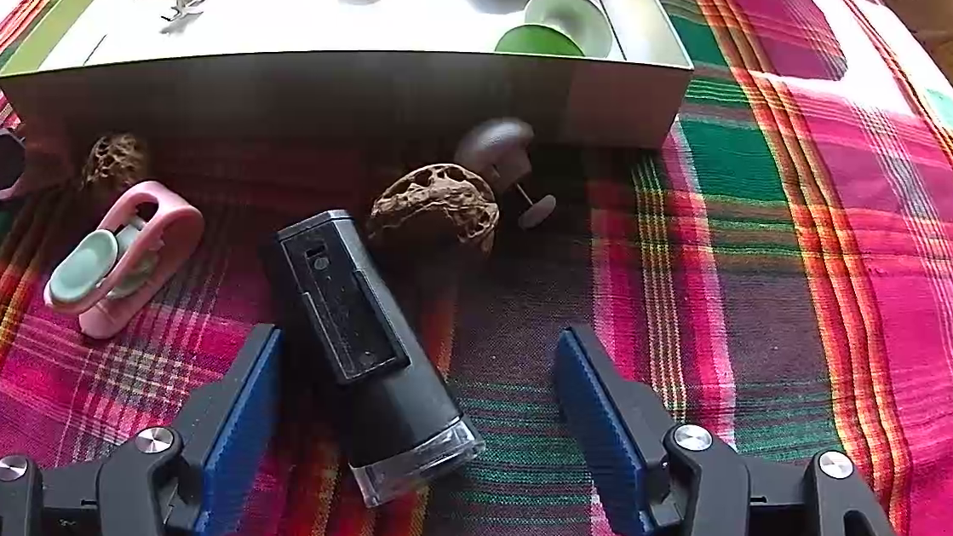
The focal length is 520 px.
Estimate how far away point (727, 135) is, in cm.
16.8
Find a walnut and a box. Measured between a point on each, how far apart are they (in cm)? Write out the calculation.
Walnut: pixel (442, 203), depth ≈ 12.0 cm
Box: pixel (300, 53), depth ≈ 13.8 cm
Offset across the image ≈ 5.6 cm
Depth offset = 13.8 - 12.0 = 1.8 cm
Straight-line distance = sqrt(offset across the image^2 + depth offset^2) = sqrt(5.6^2 + 1.8^2) = 5.9 cm
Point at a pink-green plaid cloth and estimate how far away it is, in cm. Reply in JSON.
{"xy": [820, 268], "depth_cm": 13.3}
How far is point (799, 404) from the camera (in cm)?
10.7
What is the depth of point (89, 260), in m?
0.115
